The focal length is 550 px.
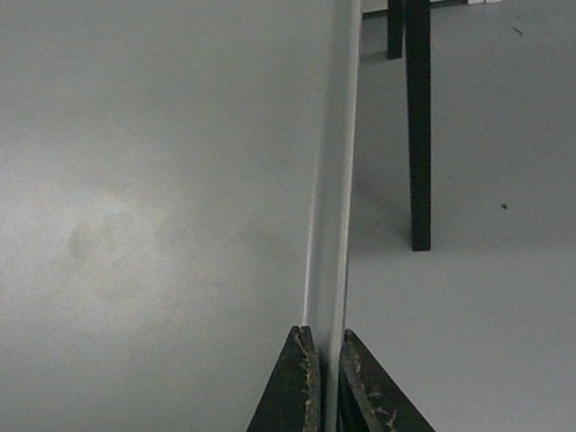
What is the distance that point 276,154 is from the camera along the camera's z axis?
4.83 inches

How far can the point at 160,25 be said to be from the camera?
144mm

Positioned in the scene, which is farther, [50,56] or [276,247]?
[50,56]

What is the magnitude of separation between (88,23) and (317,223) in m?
0.090

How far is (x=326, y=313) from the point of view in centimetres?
10.1

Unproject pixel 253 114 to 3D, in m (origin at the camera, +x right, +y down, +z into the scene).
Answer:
(-0.008, -0.024, 0.128)

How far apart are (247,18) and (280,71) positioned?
0.020 m

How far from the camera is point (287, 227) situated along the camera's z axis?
0.115 m

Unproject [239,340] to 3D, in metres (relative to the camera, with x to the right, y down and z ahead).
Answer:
(-0.010, 0.025, 0.108)

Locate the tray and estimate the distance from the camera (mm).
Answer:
(64, 201), 128 mm

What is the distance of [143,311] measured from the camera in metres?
0.114

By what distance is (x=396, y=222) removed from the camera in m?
1.109

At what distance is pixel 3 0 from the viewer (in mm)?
161

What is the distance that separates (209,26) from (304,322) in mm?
81

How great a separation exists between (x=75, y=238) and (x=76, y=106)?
0.121 feet

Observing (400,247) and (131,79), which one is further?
(400,247)

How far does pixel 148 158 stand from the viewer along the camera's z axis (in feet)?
0.421

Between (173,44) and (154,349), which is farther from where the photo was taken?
(173,44)
